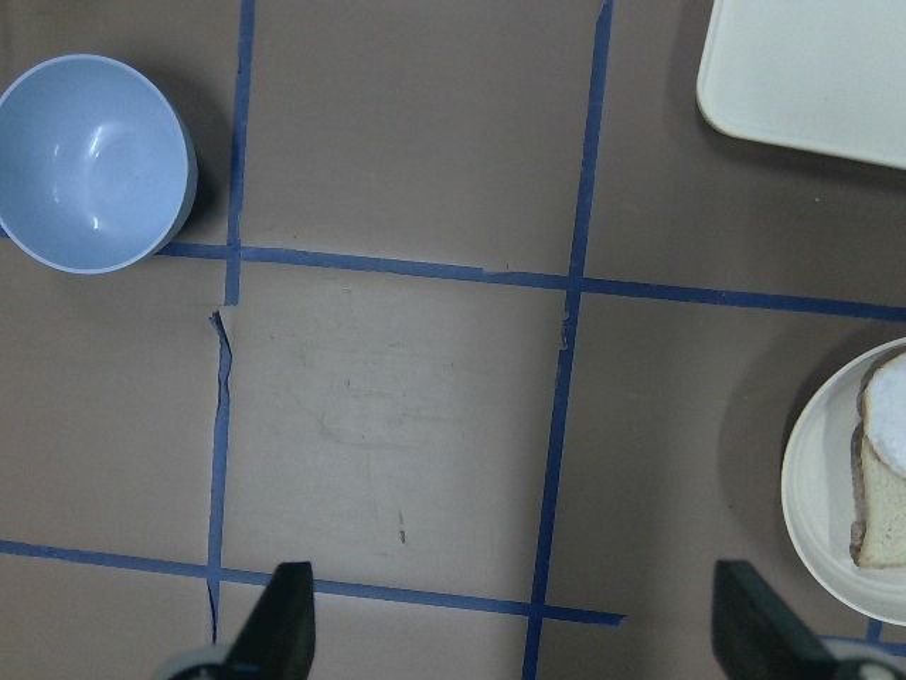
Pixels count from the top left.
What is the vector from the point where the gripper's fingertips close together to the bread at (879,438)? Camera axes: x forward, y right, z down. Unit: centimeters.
(26.8, 26.4, 0.5)

